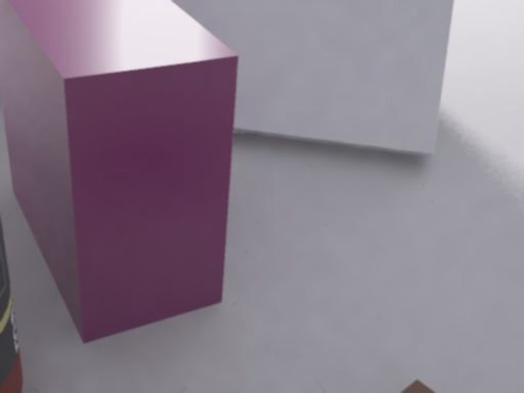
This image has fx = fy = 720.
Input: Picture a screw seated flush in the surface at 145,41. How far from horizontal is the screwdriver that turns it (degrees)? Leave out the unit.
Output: 90
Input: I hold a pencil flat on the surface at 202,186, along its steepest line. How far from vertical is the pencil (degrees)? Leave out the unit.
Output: 0
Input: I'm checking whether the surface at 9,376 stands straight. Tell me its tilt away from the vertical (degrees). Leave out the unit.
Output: 1
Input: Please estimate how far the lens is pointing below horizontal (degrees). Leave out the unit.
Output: 33
